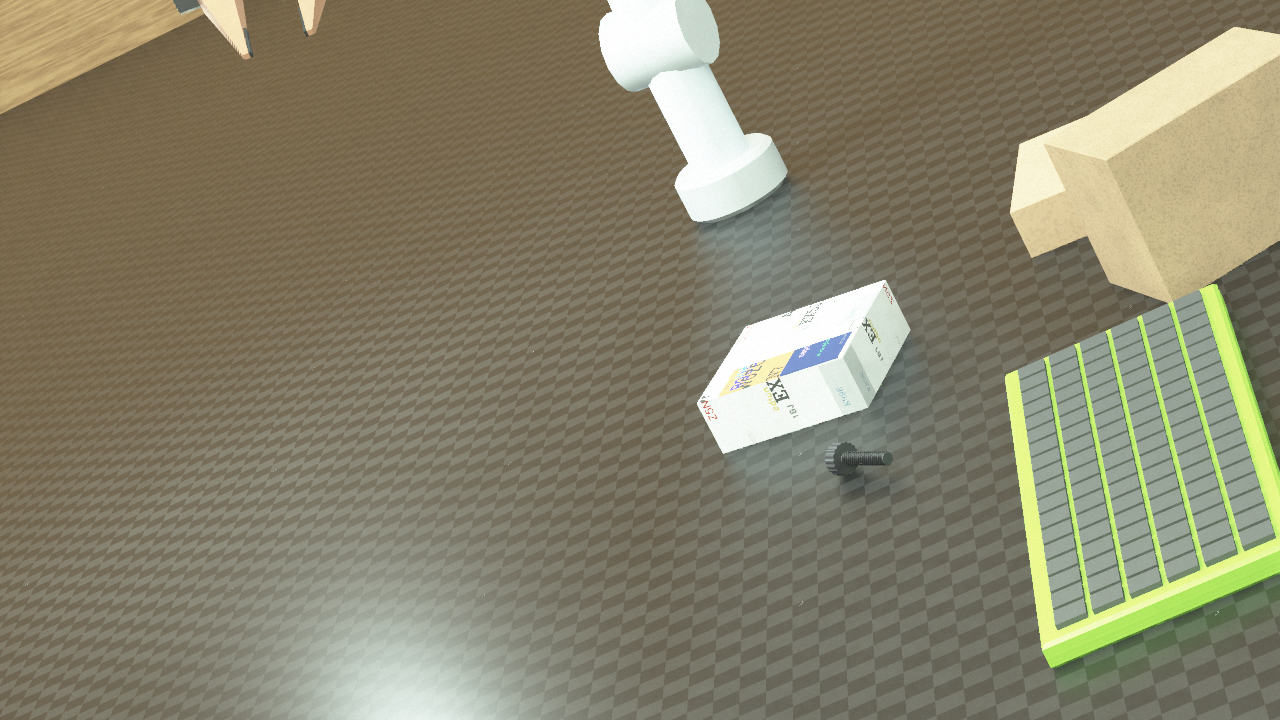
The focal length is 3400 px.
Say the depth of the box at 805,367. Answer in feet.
approx. 6.7 feet

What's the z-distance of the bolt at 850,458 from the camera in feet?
approx. 6.4 feet

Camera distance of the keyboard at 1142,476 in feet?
approx. 5.6 feet

